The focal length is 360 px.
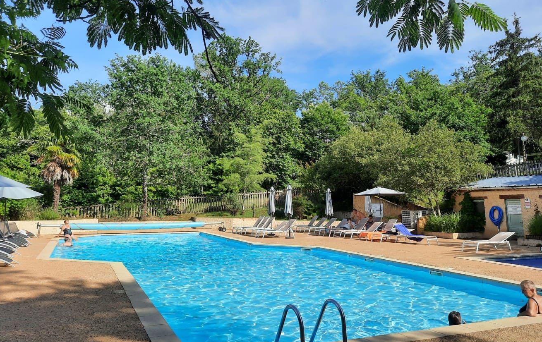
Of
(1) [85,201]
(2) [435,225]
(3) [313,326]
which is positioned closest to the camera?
(3) [313,326]

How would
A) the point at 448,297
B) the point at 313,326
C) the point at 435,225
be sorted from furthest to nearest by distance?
1. the point at 435,225
2. the point at 448,297
3. the point at 313,326

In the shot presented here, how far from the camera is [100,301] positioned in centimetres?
596

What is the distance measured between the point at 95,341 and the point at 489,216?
17.5m

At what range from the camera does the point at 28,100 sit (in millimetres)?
1863

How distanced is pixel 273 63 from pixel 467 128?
2077 centimetres

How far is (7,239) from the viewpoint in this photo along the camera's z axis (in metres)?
12.1

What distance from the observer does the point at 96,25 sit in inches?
100

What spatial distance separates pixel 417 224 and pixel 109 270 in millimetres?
15517

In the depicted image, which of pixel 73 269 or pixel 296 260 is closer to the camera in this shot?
pixel 73 269

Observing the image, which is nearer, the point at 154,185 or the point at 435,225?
the point at 435,225

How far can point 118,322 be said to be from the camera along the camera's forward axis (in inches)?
193

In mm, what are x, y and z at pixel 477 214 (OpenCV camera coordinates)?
(10060, 2119, 17791)

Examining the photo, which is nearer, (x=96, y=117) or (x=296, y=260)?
(x=296, y=260)

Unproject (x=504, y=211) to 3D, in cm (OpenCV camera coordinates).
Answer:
(1047, 184, 1635)

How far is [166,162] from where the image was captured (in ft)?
75.3

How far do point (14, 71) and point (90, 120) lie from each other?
85.4ft

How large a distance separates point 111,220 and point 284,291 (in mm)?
18628

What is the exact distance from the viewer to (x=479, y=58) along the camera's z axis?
43.2 m

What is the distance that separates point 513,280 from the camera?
7.67 metres

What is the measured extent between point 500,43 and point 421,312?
33.6 m

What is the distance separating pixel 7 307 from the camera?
5609 mm

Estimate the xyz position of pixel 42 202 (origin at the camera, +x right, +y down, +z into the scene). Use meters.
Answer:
(-15.13, 2.06, 24.06)
